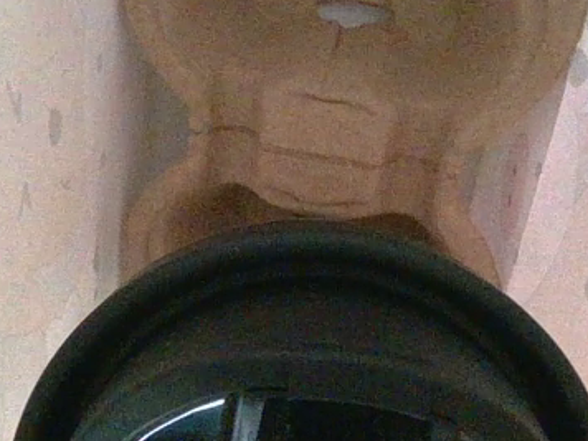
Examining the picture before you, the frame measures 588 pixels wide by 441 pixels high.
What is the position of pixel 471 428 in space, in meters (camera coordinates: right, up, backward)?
(0.019, -0.023, -0.070)

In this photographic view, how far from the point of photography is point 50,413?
3.44 inches

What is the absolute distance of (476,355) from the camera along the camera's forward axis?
7.9 centimetres

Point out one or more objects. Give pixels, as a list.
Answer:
- brown moulded carrier (355, 71)

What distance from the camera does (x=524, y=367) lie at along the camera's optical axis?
0.279ft

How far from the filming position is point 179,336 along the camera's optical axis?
0.080 metres

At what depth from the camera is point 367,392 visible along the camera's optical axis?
0.068 meters

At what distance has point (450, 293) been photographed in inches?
3.23

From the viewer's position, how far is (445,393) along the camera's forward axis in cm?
6.9

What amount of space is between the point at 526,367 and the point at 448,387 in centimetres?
2.1

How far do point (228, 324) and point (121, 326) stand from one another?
0.017 m

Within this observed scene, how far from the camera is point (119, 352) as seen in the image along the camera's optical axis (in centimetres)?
8.7

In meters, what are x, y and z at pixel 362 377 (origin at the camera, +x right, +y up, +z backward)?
(0.007, -0.017, -0.069)

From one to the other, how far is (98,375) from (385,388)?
41 mm
